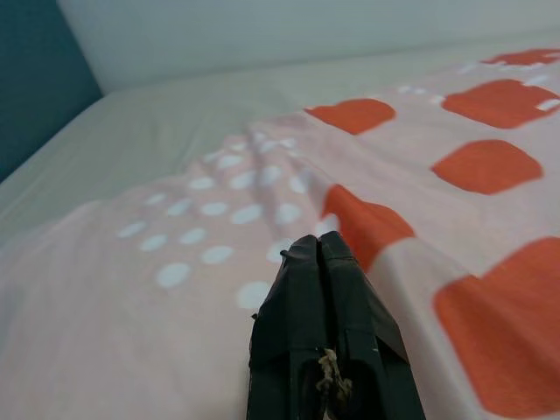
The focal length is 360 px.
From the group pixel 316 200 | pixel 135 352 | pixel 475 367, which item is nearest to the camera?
pixel 475 367

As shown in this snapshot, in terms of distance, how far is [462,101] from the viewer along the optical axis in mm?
232

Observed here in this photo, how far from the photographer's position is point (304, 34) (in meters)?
0.84

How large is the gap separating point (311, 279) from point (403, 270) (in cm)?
6.1

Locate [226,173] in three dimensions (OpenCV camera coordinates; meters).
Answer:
(-0.034, -0.021, 0.224)

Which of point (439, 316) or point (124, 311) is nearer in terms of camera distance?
point (439, 316)

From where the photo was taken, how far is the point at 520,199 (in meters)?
0.16

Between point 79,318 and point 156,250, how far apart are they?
0.144ft

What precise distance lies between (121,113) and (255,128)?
624mm

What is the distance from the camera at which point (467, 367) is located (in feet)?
0.33

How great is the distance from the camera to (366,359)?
0.202ft

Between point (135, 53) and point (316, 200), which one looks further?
point (135, 53)

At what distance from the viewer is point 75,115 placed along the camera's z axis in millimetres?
901

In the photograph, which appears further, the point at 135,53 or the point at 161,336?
the point at 135,53

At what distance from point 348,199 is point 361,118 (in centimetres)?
10.1

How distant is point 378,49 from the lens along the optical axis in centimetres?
83.5

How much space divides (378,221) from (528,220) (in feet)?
0.21

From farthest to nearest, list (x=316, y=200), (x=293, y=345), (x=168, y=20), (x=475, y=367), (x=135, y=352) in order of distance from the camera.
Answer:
(x=168, y=20), (x=316, y=200), (x=135, y=352), (x=475, y=367), (x=293, y=345)

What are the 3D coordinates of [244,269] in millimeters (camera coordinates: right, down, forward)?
(-16, 28, 159)

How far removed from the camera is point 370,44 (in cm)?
83.5

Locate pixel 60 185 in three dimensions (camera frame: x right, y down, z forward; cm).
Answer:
(-35.3, -3.5, 57.4)

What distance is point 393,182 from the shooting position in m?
0.19

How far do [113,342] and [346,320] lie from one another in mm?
111
